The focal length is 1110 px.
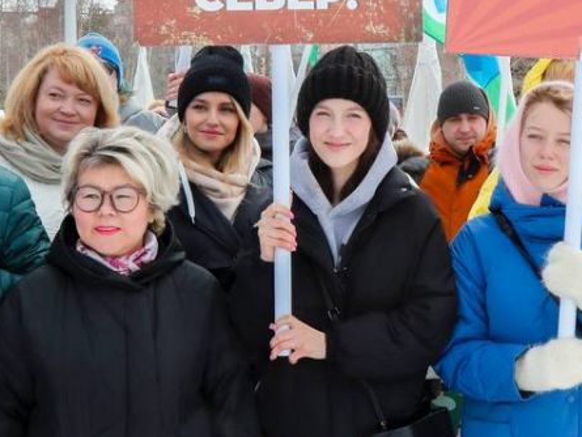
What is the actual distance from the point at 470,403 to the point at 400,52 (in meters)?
36.4

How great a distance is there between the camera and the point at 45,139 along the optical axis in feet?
13.9

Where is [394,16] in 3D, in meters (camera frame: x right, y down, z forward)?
(0.29, -0.57, 3.07)

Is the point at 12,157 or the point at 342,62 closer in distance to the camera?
the point at 342,62

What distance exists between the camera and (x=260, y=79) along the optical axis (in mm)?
5275

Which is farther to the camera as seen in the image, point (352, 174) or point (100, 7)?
point (100, 7)

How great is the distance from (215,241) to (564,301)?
131cm

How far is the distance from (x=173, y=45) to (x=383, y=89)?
0.62m

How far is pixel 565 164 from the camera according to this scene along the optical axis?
321 cm

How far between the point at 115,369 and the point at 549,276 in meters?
1.18

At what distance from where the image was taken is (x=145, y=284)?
3052 mm

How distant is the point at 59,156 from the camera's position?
13.7 ft

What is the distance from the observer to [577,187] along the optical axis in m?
2.97

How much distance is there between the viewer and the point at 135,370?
119 inches

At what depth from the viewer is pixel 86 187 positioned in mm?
3098

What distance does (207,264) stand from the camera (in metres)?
3.78

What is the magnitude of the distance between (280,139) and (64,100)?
4.11ft

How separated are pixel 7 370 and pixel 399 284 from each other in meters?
1.08

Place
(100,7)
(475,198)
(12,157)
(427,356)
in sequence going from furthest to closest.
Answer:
(100,7), (475,198), (12,157), (427,356)

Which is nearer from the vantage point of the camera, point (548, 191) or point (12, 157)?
point (548, 191)

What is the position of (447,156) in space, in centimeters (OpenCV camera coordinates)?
(86, -34, 599)

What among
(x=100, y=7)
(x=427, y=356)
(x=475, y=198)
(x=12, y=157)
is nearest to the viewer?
(x=427, y=356)

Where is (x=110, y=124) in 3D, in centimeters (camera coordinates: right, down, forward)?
(-67, -35, 422)
